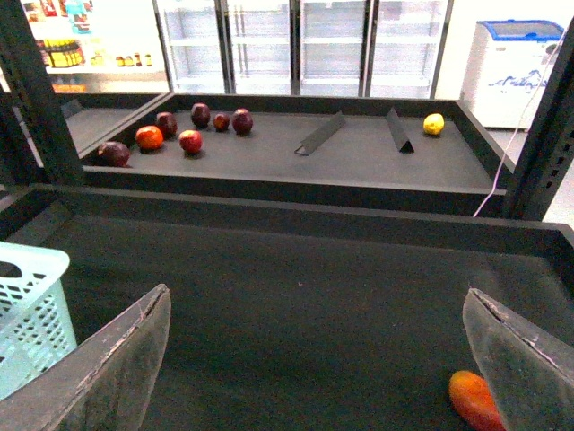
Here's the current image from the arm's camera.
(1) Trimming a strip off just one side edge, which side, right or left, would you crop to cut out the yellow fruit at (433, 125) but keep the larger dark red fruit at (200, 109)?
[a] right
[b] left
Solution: a
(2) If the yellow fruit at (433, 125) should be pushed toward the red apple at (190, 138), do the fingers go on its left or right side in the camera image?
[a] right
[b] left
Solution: a
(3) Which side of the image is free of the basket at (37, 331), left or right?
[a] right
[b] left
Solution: a
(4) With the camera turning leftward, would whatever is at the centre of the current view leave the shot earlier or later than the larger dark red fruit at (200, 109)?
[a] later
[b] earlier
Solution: b
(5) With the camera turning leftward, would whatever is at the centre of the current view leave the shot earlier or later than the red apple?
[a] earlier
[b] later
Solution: a
